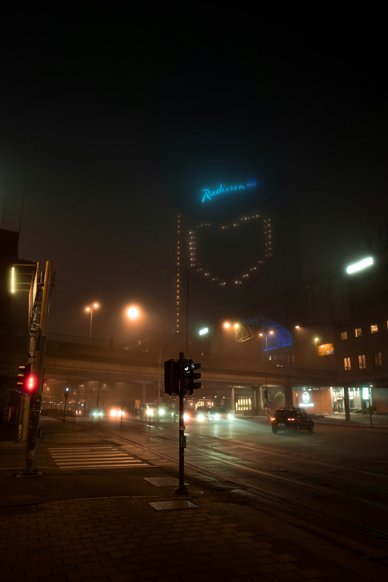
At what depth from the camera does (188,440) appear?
81.5 feet

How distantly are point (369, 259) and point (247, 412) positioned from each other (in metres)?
32.2

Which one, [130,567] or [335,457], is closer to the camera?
[130,567]

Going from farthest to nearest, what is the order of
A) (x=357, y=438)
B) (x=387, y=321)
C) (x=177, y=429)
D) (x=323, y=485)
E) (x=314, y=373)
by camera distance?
(x=314, y=373), (x=387, y=321), (x=177, y=429), (x=357, y=438), (x=323, y=485)

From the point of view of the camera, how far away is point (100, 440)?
23688mm

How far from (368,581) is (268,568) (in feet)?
3.97

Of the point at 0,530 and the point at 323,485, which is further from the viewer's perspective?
the point at 323,485

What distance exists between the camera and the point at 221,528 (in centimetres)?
705

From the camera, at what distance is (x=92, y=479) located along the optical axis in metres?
11.8

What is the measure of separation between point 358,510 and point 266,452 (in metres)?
10.6

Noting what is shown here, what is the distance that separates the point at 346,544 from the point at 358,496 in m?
4.26

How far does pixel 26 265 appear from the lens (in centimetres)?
1563

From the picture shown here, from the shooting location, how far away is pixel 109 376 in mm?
60031

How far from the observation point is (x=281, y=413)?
29625 millimetres

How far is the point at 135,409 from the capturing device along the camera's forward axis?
5803cm

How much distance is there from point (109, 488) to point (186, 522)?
12.5 feet

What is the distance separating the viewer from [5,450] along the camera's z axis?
1952cm

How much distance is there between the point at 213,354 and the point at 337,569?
2272 inches

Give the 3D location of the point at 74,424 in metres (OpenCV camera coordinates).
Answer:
(-10.41, 11.63, 36.28)

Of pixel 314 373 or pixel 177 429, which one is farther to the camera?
pixel 314 373

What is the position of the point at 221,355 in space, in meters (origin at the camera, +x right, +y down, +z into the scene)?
(4.41, 10.22, 66.19)

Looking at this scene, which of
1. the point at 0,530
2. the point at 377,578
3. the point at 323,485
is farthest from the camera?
the point at 323,485

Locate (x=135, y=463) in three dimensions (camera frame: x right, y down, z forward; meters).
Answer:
(-2.15, 6.34, 15.30)
